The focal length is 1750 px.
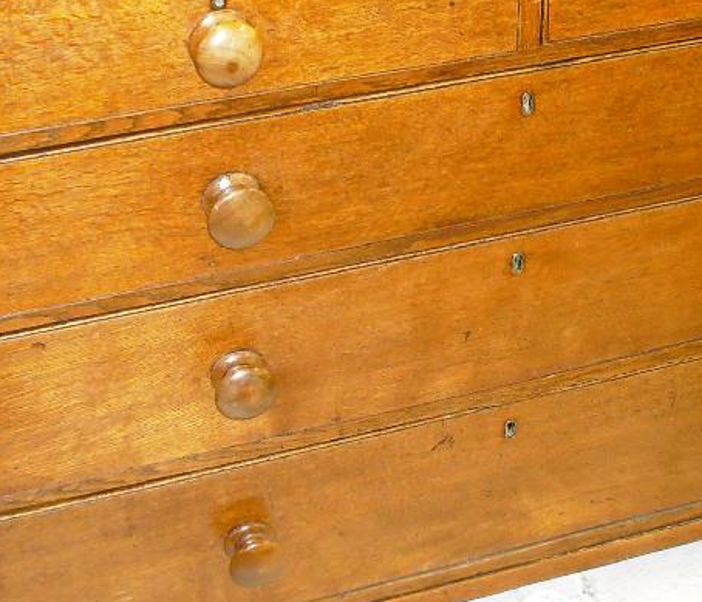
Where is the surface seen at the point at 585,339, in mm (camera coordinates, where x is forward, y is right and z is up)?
(2002, 268, -44)

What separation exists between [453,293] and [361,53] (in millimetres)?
331

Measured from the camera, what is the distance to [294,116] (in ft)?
5.59

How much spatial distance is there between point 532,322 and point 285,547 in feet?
1.26

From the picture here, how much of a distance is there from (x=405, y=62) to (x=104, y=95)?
0.30 meters

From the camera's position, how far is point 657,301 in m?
2.00

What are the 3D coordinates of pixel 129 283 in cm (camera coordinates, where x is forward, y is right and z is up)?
(176, -22, 2)

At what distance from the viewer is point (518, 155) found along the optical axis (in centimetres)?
182

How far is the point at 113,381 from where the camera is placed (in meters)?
1.82

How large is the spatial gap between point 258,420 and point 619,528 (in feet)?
1.77

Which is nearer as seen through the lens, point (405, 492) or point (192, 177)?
point (192, 177)

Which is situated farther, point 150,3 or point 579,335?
point 579,335

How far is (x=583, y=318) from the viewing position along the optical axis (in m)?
1.98

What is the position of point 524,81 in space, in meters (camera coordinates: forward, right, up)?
(1.77, 0.18, 0.22)

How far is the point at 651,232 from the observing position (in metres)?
1.94

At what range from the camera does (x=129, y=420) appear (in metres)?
1.86

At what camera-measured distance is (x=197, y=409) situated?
1878 millimetres

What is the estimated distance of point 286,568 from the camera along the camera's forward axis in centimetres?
205

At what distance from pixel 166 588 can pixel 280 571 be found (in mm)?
133

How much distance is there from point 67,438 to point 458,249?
453 mm
